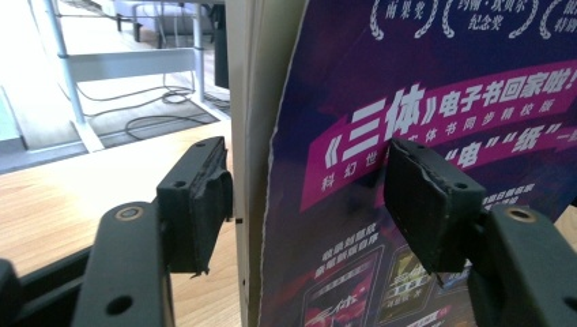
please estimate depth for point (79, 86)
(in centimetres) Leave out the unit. 200.2
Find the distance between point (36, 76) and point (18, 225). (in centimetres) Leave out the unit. 245.1
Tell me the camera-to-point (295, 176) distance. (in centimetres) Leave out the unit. 10.5
